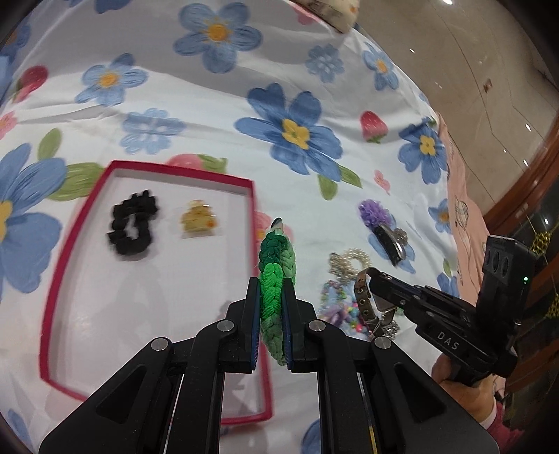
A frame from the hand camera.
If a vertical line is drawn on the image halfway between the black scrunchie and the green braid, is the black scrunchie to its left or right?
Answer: Left
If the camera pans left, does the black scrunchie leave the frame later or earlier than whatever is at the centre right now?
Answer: Later
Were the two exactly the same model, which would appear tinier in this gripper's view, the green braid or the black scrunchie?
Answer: The black scrunchie
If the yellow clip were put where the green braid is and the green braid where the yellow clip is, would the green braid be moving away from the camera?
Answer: Yes
